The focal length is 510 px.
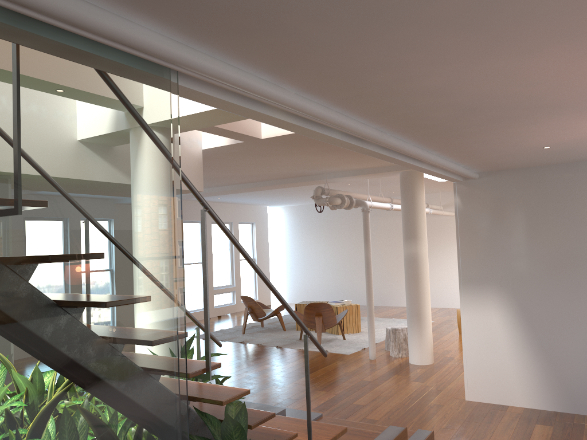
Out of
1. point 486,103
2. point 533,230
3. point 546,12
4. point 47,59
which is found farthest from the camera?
point 533,230

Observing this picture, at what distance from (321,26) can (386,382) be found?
207 inches

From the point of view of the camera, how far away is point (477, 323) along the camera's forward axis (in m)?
5.21

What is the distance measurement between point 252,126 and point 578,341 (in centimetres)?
363

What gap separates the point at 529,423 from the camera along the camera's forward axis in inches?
179

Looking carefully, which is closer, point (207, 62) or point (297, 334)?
point (207, 62)

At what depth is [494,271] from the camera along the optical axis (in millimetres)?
5134

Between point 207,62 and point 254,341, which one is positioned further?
point 254,341

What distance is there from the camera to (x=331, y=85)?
2.14 meters

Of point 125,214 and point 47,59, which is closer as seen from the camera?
point 47,59

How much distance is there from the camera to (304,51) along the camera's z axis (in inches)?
69.0

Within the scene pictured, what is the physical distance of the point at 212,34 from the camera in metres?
1.58

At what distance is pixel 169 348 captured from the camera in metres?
1.62

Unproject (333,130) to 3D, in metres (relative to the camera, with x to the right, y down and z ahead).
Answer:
(0.23, -0.50, 2.84)

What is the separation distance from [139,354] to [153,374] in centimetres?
9

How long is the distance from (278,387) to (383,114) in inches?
168

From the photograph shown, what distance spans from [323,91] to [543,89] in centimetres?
102

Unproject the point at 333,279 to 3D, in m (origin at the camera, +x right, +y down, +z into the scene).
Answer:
(1.09, 1.62, 13.90)

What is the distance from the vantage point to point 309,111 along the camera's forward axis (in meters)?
2.31

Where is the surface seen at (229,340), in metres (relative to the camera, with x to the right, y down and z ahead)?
(-1.17, 2.17, 9.18)

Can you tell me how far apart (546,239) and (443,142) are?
207cm

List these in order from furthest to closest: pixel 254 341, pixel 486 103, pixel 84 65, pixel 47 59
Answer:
pixel 254 341
pixel 486 103
pixel 84 65
pixel 47 59

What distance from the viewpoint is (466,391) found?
5254 millimetres
